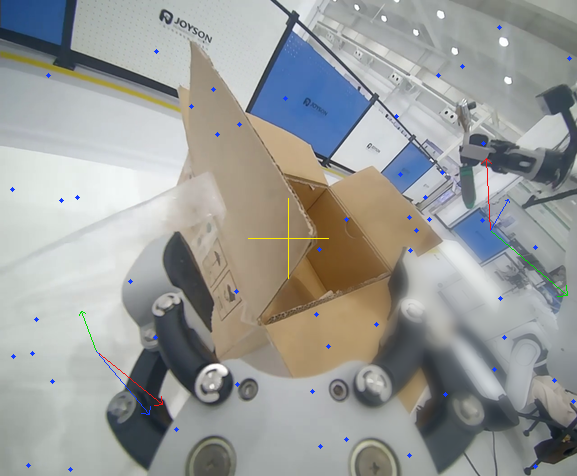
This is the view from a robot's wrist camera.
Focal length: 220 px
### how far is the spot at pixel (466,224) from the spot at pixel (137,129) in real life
6.78 m

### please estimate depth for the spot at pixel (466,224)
5.38 m

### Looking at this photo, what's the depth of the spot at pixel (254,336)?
0.18 m

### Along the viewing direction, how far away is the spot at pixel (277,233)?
0.12 m

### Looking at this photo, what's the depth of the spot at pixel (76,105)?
1.26 m

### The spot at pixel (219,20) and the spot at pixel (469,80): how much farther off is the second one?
3.17 m

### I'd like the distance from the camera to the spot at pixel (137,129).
1.45 m

